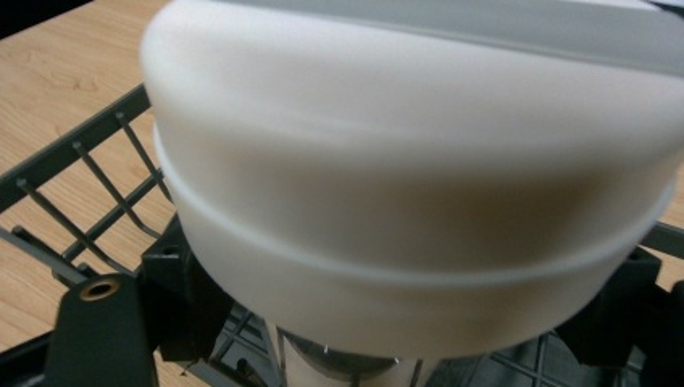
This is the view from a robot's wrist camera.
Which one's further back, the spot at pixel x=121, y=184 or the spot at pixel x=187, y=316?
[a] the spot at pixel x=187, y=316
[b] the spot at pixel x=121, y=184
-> [b] the spot at pixel x=121, y=184
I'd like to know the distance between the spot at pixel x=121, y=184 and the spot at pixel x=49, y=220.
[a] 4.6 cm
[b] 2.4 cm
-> [a] 4.6 cm
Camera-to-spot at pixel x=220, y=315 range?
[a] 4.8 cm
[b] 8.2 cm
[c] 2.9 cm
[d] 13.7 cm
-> [b] 8.2 cm
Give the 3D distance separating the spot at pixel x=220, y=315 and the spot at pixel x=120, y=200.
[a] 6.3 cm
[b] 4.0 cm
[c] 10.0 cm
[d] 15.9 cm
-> [c] 10.0 cm
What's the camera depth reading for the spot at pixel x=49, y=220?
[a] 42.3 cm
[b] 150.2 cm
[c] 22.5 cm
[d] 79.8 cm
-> [c] 22.5 cm
